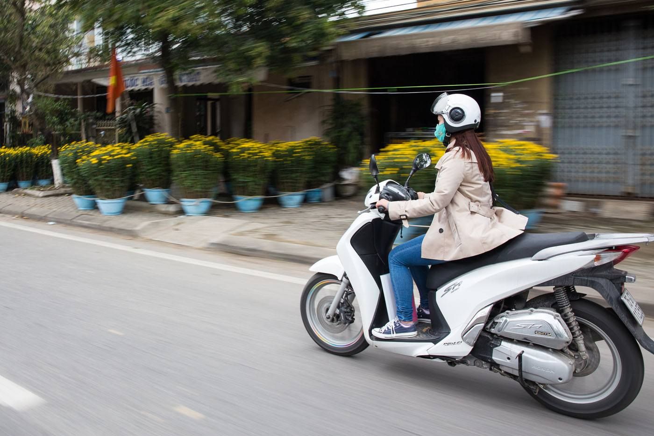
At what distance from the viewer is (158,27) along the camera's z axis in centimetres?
960

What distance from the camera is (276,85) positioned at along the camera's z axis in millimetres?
13141

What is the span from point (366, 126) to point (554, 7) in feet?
14.2

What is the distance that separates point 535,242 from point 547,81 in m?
8.08

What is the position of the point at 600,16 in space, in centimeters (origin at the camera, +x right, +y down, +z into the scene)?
(439, -323, 962)

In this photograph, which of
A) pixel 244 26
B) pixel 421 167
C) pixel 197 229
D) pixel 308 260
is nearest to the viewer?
pixel 421 167

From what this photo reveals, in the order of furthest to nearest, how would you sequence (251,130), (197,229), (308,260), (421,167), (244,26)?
(251,130) → (244,26) → (197,229) → (308,260) → (421,167)

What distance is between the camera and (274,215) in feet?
34.4

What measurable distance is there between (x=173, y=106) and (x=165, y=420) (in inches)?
404

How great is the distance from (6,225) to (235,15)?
18.8ft

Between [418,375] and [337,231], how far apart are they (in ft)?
16.2

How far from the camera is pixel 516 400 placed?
354cm

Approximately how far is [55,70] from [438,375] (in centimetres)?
1658

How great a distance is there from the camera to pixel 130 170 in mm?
11211

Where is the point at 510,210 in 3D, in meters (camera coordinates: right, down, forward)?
(1.13, -0.05, 3.71)

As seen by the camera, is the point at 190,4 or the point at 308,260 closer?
the point at 308,260

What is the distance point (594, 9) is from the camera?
9.45m

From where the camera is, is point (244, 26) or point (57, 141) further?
point (57, 141)

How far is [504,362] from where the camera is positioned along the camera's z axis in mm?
3330

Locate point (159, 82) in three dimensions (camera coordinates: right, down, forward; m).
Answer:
(-4.01, -3.23, 14.29)

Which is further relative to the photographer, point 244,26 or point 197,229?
point 244,26

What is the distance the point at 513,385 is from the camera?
3.79 meters

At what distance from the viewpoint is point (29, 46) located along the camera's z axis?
51.6 feet
